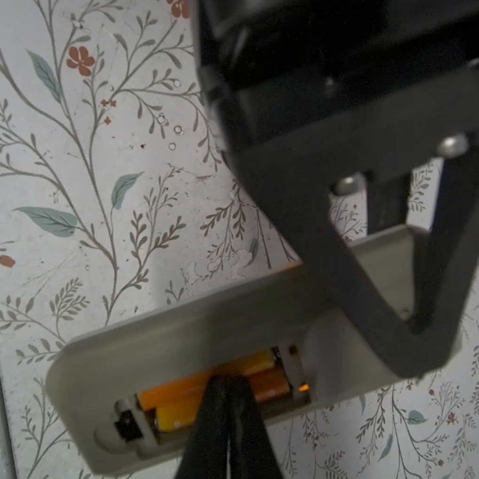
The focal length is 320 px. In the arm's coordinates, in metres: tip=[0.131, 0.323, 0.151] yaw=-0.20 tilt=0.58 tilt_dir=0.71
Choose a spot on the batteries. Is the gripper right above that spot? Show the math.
Batteries: at (172, 402)
Spot straight below the gripper: (154, 289)
Error right in the picture ≈ -0.015 m (as if seen from straight overhead; perspective puts the point's pixel right of the landing spot)
Error up in the picture ≈ -0.002 m
Picture right, in the arm's axes = (cos(yaw), sin(yaw)) = (cos(-0.20), sin(-0.20)) = (0.980, -0.199)
Picture up, in the arm's axes = (-sin(yaw), cos(yaw)) = (0.199, 0.980)
Move = error right · picture right + error up · picture up = -0.015 · (0.980, -0.199) + (-0.002) · (0.199, 0.980) = (-0.015, 0.001) m
New position = tip + move = (0.131, 0.323) + (-0.015, 0.001) = (0.116, 0.324) m
Length of the move = √((-0.015)² + 0.001²) = 0.015 m
Lined up (within 0.02 m)? 0.015 < 0.02, so yes
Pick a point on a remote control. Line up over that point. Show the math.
Remote control: at (172, 345)
Spot straight below the gripper: (154, 289)
Error right in the picture ≈ -0.017 m (as if seen from straight overhead; perspective puts the point's pixel right of the landing spot)
Error up in the picture ≈ 0.016 m (as if seen from straight overhead; perspective puts the point's pixel below the landing spot)
Picture right, in the arm's axes = (cos(yaw), sin(yaw)) = (cos(-0.20), sin(-0.20)) = (0.980, -0.199)
Picture up, in the arm's axes = (-sin(yaw), cos(yaw)) = (0.199, 0.980)
Move = error right · picture right + error up · picture up = -0.017 · (0.980, -0.199) + 0.016 · (0.199, 0.980) = (-0.013, 0.019) m
New position = tip + move = (0.131, 0.323) + (-0.013, 0.019) = (0.118, 0.342) m
Length of the move = √((-0.013)² + 0.019²) = 0.023 m
Already lined up (within 0.02 m)? 0.023 ≥ 0.02, so no
